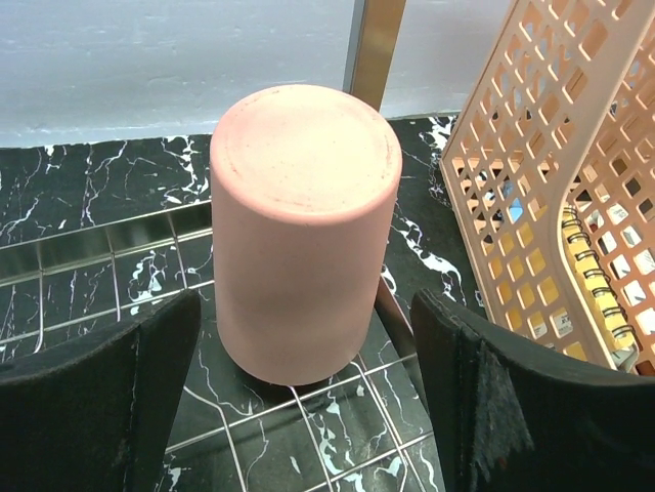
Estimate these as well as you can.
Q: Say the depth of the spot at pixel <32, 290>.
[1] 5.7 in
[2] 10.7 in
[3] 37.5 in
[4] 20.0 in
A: [2] 10.7 in
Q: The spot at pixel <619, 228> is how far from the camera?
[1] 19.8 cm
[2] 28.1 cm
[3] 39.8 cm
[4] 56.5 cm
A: [2] 28.1 cm
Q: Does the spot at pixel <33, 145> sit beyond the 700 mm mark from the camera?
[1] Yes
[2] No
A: [2] No
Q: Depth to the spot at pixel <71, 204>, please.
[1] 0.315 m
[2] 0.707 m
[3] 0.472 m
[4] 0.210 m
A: [1] 0.315 m
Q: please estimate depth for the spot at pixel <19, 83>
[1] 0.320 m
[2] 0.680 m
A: [1] 0.320 m
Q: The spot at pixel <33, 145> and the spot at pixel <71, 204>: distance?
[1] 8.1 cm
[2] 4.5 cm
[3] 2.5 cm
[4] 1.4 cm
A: [1] 8.1 cm
